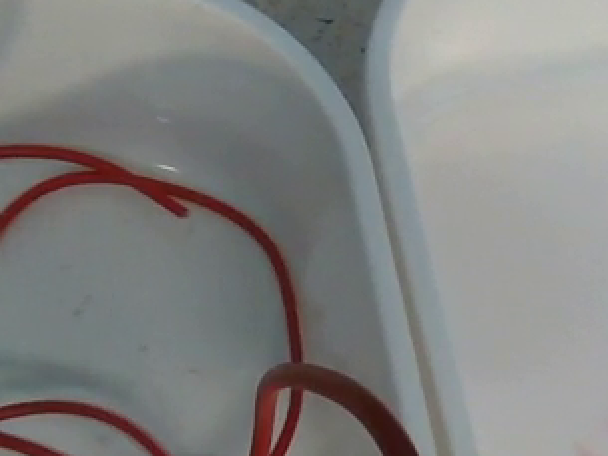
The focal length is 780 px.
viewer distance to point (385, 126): 16 cm
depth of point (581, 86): 24 cm
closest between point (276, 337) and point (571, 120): point (276, 337)
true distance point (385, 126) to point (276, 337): 7 cm
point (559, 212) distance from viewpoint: 23 cm
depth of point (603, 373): 21 cm
